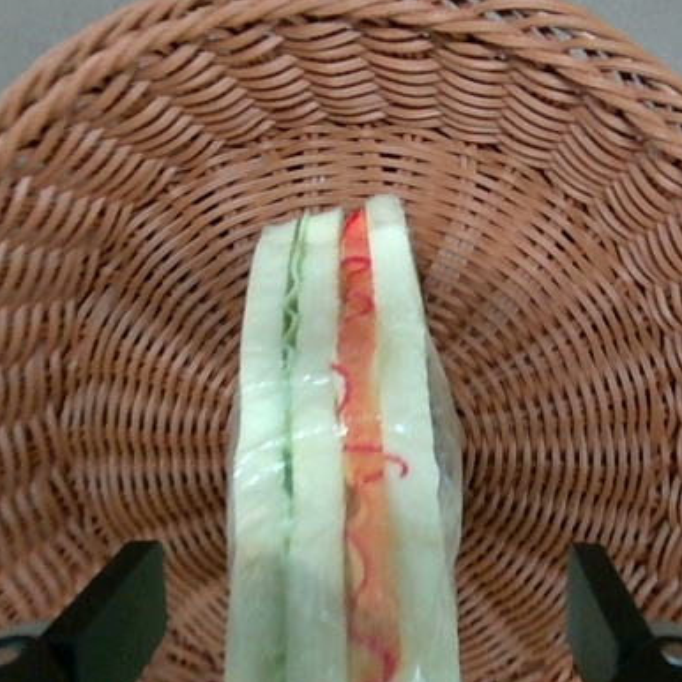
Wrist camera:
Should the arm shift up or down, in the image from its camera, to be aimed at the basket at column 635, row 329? Head up to aim at the basket at column 635, row 329.
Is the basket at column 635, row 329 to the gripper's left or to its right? Right.
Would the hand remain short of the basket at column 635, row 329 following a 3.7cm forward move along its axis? Yep.
